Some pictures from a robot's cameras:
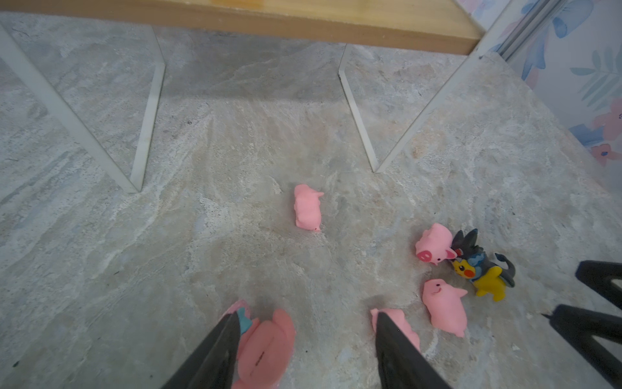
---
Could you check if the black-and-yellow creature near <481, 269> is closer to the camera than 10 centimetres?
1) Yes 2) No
2
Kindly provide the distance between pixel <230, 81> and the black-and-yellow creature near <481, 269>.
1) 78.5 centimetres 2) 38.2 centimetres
2
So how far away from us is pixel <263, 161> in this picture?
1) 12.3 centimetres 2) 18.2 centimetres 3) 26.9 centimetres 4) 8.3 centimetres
3
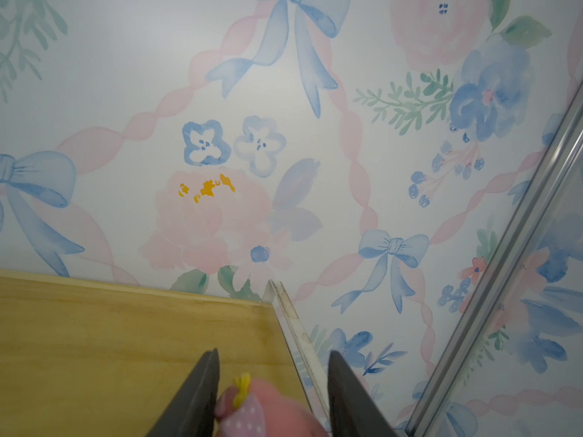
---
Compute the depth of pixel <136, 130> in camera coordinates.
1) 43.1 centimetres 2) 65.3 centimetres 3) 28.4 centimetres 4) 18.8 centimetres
3
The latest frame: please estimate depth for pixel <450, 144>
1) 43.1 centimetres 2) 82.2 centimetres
1
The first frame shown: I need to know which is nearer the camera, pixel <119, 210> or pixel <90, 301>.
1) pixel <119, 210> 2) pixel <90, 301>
2
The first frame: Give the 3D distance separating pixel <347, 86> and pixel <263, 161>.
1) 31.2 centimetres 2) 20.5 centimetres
2
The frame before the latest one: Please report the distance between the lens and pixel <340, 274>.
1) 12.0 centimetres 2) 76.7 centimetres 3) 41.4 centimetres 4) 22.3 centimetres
4
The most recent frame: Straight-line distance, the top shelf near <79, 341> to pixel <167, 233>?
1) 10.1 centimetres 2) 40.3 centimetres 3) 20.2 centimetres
3
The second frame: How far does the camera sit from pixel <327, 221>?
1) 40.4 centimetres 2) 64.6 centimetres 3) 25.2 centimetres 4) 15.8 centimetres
1
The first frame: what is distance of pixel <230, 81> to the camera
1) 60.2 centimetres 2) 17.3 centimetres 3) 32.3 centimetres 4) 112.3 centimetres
3
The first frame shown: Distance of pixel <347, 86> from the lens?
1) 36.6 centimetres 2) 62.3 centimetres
1
